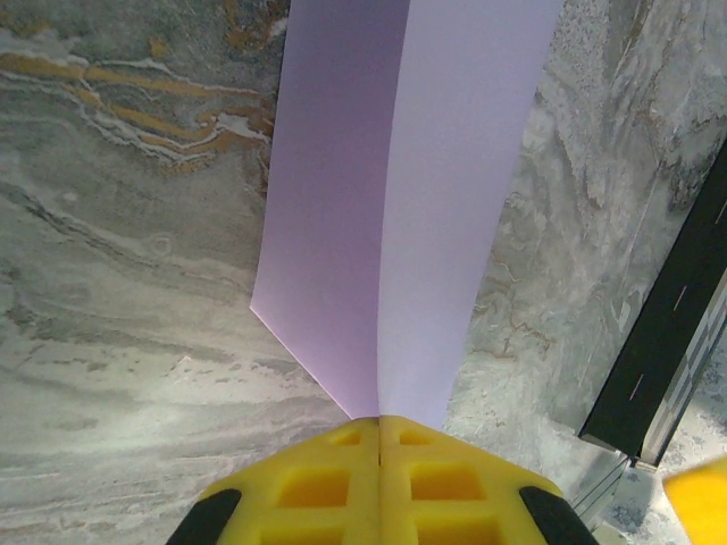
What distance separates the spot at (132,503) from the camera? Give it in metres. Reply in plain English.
The spot at (132,503) appears at a camera distance of 0.099 metres.
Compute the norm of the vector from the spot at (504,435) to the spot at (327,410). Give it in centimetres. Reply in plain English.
The direct distance between the spot at (504,435) and the spot at (327,410) works out to 15.0 centimetres.
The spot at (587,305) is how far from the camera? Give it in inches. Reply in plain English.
Seen from the camera, the spot at (587,305) lies at a depth of 10.7 inches.
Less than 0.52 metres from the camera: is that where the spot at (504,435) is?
yes
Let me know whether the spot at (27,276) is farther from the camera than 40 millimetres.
yes
